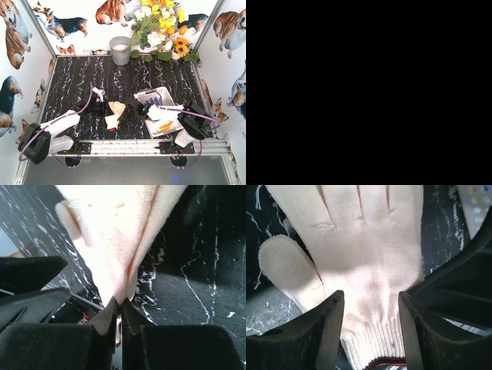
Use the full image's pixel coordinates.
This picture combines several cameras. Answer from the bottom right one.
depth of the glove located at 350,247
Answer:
17.2 cm
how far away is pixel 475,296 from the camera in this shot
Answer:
16.0 cm
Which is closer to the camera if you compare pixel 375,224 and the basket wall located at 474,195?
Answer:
pixel 375,224
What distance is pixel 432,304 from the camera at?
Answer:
18.1 cm
